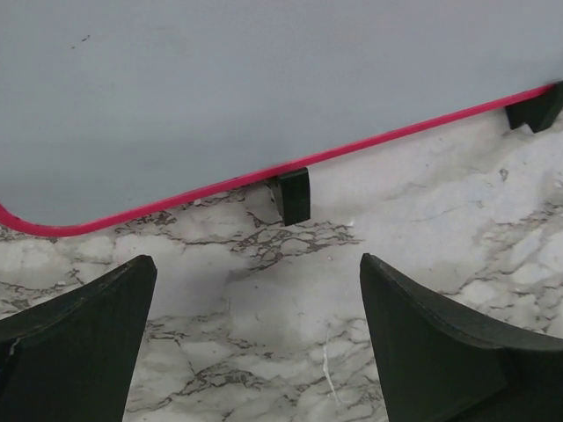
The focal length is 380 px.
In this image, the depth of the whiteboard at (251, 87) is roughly 13.4 centimetres.
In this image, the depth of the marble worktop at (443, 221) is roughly 22.3 centimetres.
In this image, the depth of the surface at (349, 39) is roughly 13.5 centimetres.
